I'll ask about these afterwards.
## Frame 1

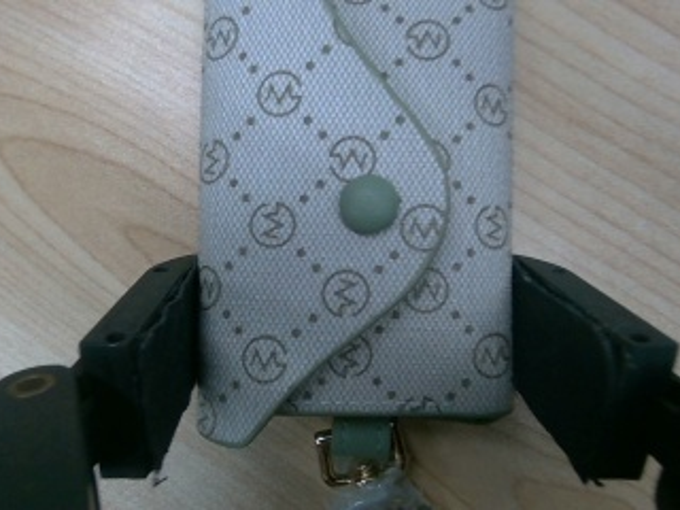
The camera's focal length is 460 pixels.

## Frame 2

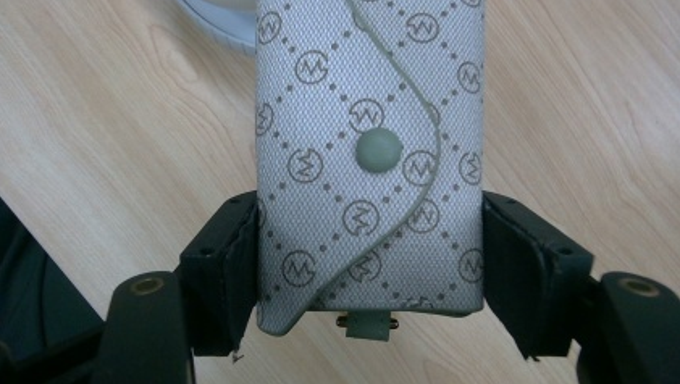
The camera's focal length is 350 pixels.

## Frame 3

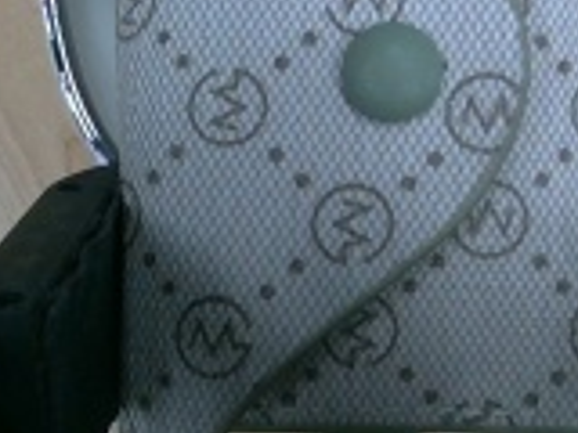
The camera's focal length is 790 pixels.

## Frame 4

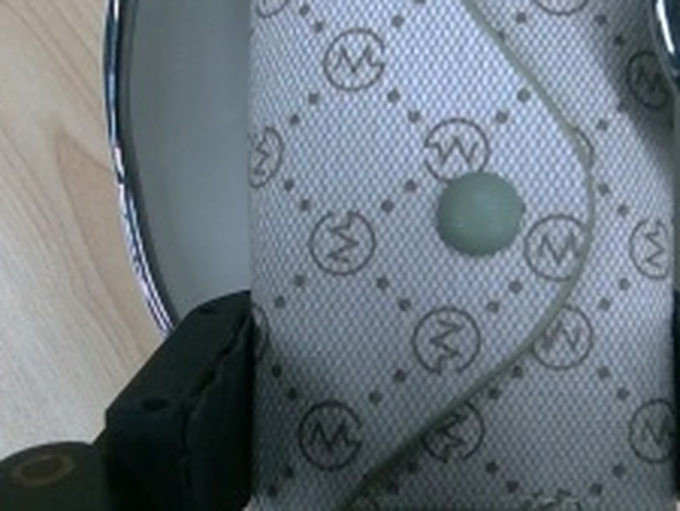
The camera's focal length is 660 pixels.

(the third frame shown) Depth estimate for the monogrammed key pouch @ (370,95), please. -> 3.1 in from the camera.
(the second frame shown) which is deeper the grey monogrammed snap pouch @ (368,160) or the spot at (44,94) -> The spot at (44,94) is deeper.
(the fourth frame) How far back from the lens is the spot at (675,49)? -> Estimated at 2.9 in.
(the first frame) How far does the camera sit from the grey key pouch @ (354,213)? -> The grey key pouch @ (354,213) sits about 2.9 in away.
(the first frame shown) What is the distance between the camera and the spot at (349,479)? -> Depth: 4.0 in.
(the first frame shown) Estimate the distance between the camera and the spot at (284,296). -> 3.0 in or so.
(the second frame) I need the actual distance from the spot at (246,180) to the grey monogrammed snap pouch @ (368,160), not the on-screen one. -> About 6.1 in apart.
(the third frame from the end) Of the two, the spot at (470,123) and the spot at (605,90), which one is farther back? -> The spot at (605,90) is further away.
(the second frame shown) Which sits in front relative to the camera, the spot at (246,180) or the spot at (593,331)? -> I'd say the spot at (593,331).
